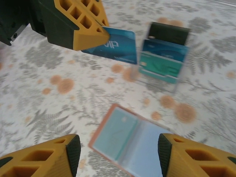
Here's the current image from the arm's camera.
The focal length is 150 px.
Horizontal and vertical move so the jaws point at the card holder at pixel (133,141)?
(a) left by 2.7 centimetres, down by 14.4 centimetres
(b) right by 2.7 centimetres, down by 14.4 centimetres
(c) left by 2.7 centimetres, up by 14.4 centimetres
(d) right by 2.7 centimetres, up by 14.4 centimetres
(b) right by 2.7 centimetres, down by 14.4 centimetres

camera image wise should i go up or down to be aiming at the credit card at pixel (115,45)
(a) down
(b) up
(b) up

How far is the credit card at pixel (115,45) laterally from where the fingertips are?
left by 0.4 centimetres

